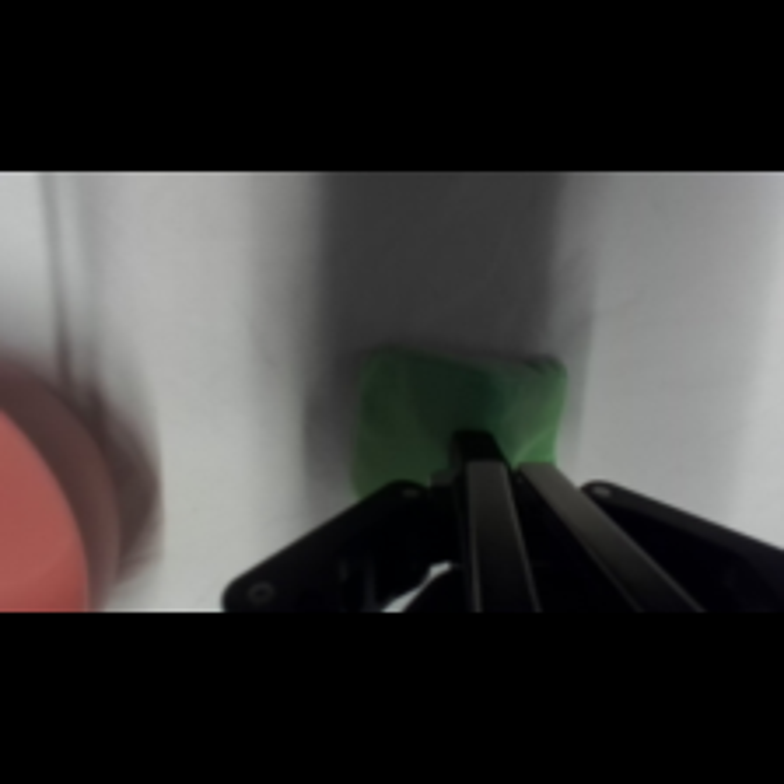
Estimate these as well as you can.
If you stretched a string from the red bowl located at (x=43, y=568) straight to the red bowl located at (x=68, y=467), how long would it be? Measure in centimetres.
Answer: 6.1
